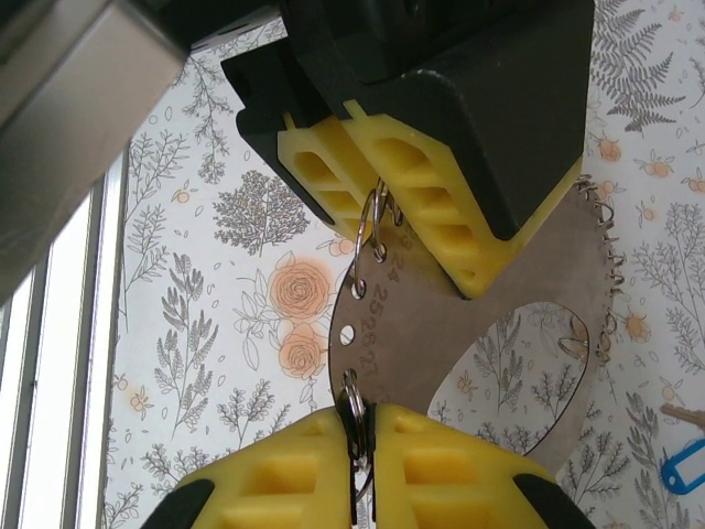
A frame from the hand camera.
Q1. Depth check: which is nearer the camera, the keys at pixel [686, 463] or the spot at [423, 278]?
A1. The spot at [423, 278]

Q2. Who is nearer to the camera, the spot at [565, 67] or the spot at [593, 226]?
A2. The spot at [565, 67]

Q3. Is the spot at [529, 266] nearer to the point the photo was taken from than the spot at [93, 446]? Return a boolean.
A3. True

